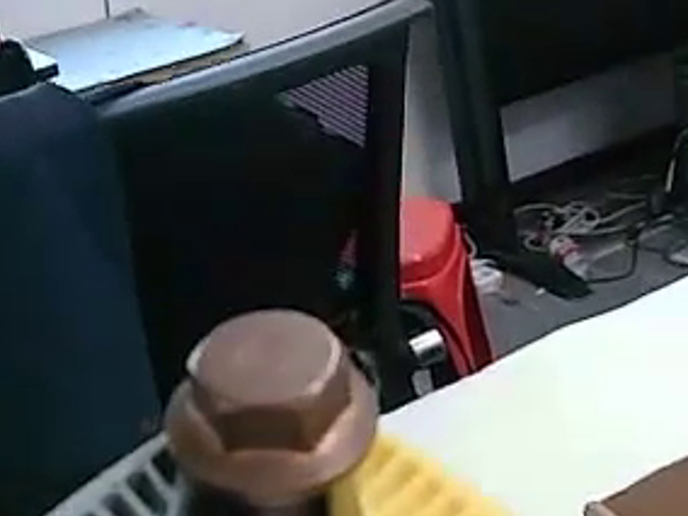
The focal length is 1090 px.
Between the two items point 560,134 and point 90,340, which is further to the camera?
point 560,134

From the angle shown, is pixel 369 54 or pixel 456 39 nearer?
pixel 369 54

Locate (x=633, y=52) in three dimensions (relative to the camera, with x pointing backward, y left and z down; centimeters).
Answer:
(-278.3, -73.7, -52.4)

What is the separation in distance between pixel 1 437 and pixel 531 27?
6.944 feet

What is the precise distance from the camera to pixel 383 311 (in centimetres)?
108.1

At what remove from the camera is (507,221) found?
2691 millimetres

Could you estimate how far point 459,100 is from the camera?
2.646 m

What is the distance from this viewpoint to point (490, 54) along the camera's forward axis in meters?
2.606

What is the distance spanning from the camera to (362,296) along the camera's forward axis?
3.486ft

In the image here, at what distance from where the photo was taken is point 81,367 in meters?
0.747

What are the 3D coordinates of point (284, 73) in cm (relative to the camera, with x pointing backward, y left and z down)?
(-86.8, 4.7, -14.7)

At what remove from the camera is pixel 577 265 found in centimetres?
253.2

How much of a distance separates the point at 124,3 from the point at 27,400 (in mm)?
1764

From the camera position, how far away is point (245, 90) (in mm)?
846

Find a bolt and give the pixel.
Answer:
(270, 403)

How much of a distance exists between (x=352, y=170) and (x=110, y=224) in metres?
0.286

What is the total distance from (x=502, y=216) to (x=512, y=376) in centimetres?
195.6
